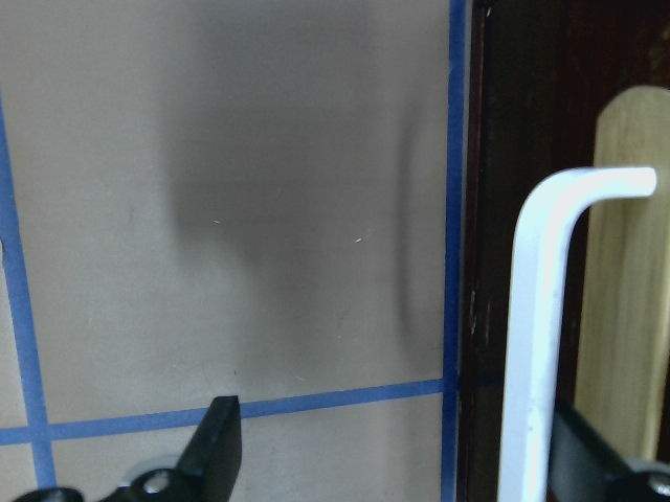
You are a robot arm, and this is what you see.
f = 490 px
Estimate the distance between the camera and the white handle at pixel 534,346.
Somewhere near 13.5 centimeters.
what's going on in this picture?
a gripper's dark fingers are spread near a curved white bar, over a beige surface with blue grid lines beside a dark brown edge and a strip of light wood.
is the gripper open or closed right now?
it's open, with its dark fingers spread wide apart.
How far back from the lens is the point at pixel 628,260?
Around 15.2 centimeters.
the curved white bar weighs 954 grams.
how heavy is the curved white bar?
it weighs 954 grams.
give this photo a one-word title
handle
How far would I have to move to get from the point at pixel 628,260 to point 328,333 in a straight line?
17.3 centimeters or so.
